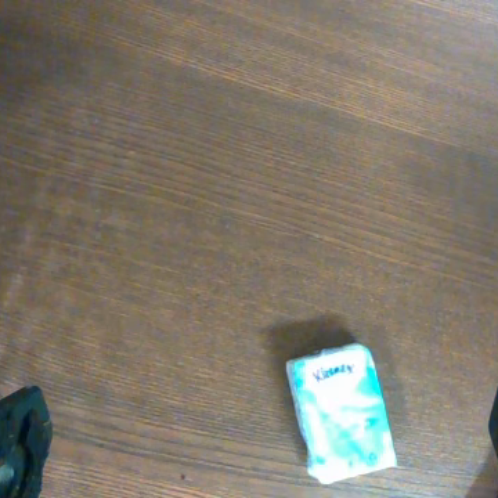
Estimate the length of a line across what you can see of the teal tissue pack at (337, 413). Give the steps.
Physical span ≈ 5.3 cm
Edge pixels: (299, 422), (383, 404)
Span in pixels = √((383 − 299)² + (422 − 404)²) = 86 px
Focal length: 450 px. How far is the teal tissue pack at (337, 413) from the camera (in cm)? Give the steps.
Depth = focal length × physical span ÷ span in pixels = 450 × 5.3 ÷ 86 = 27.7 cm
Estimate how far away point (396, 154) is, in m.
0.347
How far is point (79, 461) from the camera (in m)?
0.277
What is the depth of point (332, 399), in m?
0.276
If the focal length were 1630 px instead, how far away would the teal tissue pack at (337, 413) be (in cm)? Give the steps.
Depth = focal length × physical span ÷ span in pixels = 1630 × 5.3 ÷ 86 = 100.5 cm
